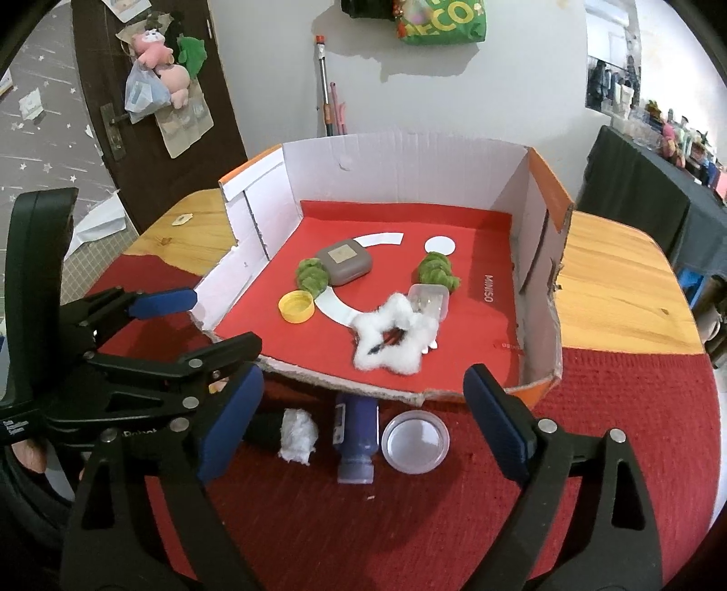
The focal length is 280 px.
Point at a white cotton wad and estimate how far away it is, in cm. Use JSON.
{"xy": [298, 434], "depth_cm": 15.1}
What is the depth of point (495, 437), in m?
0.076
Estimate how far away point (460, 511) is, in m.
0.119
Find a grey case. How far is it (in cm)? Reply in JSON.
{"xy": [348, 262], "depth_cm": 25.5}
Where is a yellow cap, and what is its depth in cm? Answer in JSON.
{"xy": [296, 307], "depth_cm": 24.0}
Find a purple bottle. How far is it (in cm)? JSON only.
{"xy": [357, 439], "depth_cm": 14.3}
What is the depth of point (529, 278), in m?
0.211
